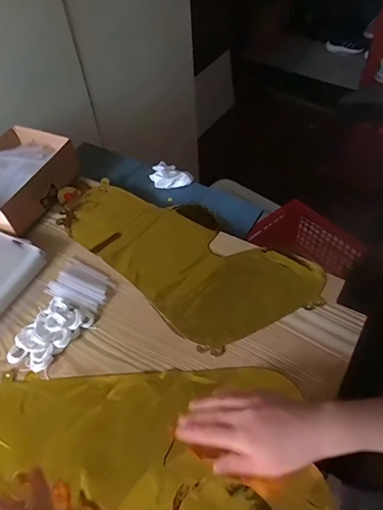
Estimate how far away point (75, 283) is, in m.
0.567
